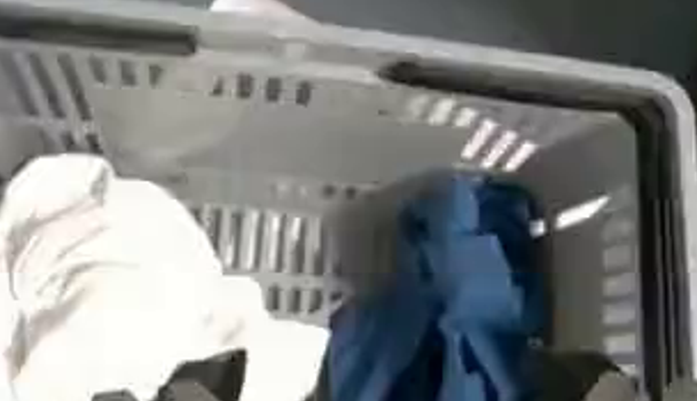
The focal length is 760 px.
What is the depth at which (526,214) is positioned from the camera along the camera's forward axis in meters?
0.44

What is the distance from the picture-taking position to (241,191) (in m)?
0.48

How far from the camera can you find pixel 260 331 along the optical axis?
1.477ft

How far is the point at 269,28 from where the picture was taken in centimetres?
33.9

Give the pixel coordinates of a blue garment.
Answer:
[439,310]

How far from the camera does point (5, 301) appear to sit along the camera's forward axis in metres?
0.42

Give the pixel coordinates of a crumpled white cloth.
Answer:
(99, 310)

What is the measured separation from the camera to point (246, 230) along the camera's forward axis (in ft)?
1.54
